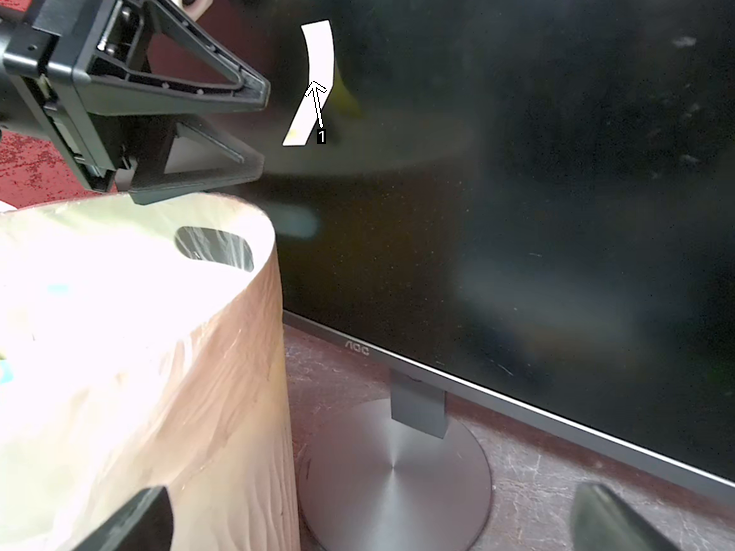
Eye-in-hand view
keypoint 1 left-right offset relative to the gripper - 3.6 cm to the left
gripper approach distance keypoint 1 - 23.4 cm
